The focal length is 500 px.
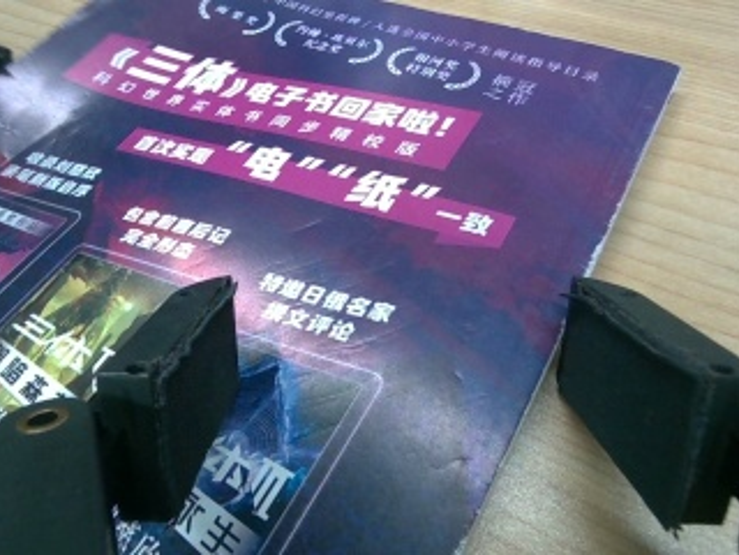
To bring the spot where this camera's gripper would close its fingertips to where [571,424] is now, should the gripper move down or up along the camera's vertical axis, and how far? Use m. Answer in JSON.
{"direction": "down", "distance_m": 0.023}

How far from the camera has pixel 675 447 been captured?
0.215 feet

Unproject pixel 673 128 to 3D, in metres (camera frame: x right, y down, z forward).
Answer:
(0.082, -0.040, 0.138)

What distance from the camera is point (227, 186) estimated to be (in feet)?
0.43

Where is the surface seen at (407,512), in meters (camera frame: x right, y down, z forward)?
(0.007, 0.041, 0.087)

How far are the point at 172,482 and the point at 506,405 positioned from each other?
0.06 metres

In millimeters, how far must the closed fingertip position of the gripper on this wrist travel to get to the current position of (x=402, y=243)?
15

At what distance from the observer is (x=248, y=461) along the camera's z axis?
0.09m

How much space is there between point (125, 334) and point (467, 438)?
77 millimetres

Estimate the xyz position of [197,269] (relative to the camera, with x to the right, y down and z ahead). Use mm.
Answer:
(-41, -2, 119)

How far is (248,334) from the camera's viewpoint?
0.11 meters

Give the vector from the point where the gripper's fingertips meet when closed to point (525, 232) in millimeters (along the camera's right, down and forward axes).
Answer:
(30, -17, 2)

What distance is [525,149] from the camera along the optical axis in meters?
0.13

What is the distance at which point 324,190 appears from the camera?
0.418 feet

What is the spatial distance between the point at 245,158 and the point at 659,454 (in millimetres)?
115

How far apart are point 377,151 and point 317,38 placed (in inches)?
2.31

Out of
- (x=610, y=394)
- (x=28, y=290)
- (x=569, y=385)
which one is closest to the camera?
(x=610, y=394)

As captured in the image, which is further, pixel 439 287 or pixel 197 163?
pixel 197 163

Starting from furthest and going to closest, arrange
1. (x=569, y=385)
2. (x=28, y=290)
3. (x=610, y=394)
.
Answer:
(x=28, y=290) > (x=569, y=385) > (x=610, y=394)

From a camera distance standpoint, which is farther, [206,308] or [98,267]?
[98,267]

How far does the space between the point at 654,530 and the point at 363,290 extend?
7.0 centimetres

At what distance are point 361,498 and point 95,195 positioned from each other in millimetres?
108

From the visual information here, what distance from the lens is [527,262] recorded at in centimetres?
11.1

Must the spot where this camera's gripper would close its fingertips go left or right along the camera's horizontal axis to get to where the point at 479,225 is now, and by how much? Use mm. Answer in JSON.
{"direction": "right", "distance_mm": 20}

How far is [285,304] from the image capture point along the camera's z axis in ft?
0.36

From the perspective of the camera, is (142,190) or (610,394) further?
(142,190)

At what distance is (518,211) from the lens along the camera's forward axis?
0.12 m
